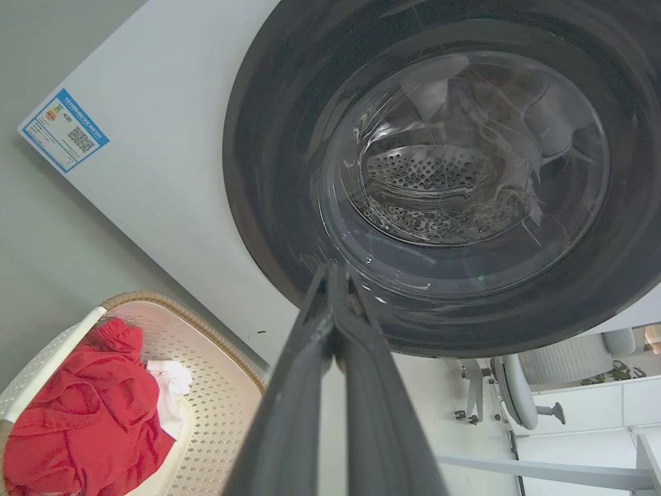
(1) Estimate the true distance between the spot at pixel [237, 123] and the basket located at [214, 372]. (in cm) Just the number.
Solution: 33.5
(2) distance camera the basket located at [214, 372]
(in cm) Just the number.
Solution: 47.0
(3) Tell me the distance from the viewpoint to the spot at pixel [513, 102]. (in cm) Just the number.
Solution: 32.7
